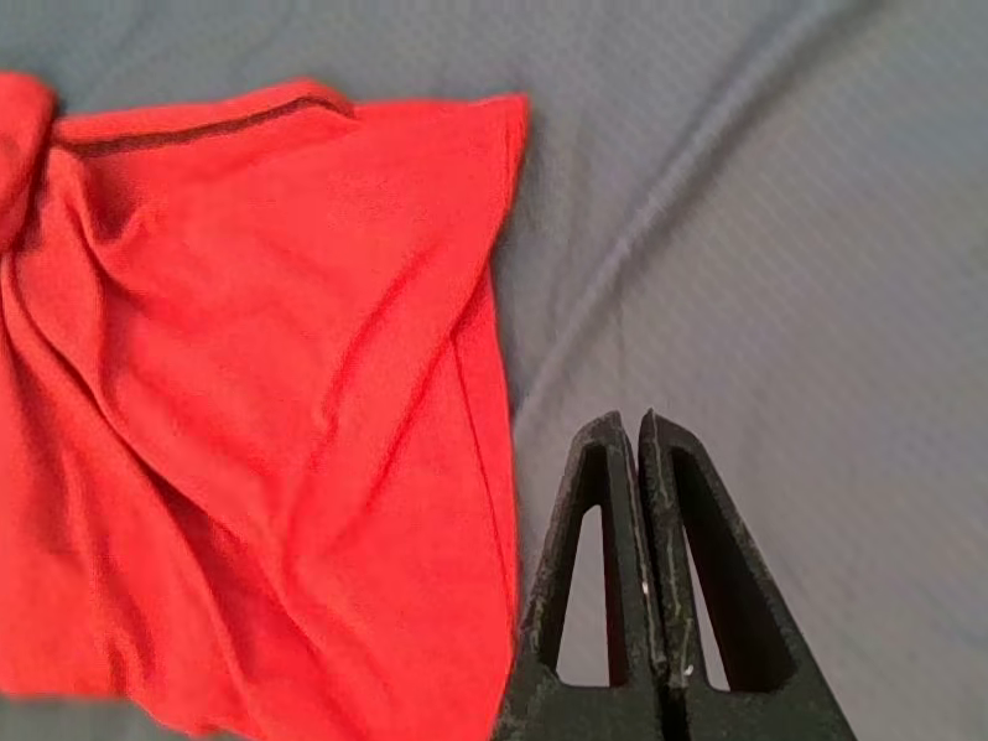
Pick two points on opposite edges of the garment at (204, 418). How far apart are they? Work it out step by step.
Actual size ≈ 30.2 cm
Endpoints: (169, 726), (242, 97)
Size in pixels = √((242 - 169)² + (726 - 97)²) = 633 px
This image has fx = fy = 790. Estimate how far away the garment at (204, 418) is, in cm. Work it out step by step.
Depth = focal length · actual size / size in pixels = 790 · 30.2 / 633 = 37.7 cm
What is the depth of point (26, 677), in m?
0.361
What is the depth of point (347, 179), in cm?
35.5
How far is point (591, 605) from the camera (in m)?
0.313
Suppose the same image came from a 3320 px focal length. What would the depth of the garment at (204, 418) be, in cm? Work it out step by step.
Depth = focal length · actual size / size in pixels = 3320 · 30.2 / 633 = 158.4 cm
